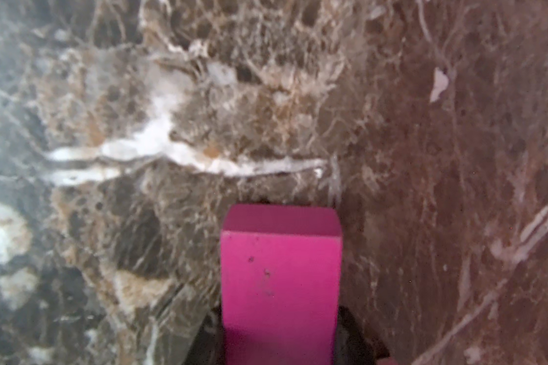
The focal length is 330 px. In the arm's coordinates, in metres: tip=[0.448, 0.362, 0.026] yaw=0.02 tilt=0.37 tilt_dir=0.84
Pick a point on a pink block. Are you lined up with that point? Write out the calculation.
Pink block: pixel (283, 244)
Going straight down, the gripper lands at: (276, 323)
Gap right in the image ≈ -0.001 m
Gap up in the image ≈ 0.029 m
Image right, in the arm's axes = (cos(yaw), sin(yaw)) = (cos(0.02), sin(0.02)) = (1.000, 0.020)
Image up, in the arm's axes = (-sin(yaw), cos(yaw)) = (-0.020, 1.000)
Move = gap right · image right + gap up · image up = -0.001 · (1.000, 0.020) + 0.029 · (-0.020, 1.000) = (-0.002, 0.029) m
New position = tip + move = (0.448, 0.362) + (-0.002, 0.029) = (0.446, 0.391) m
Length of the move = √((-0.002)² + 0.029²) = 0.029 m
Lined up (within 0.02 m)? 0.029 ≥ 0.02, so no
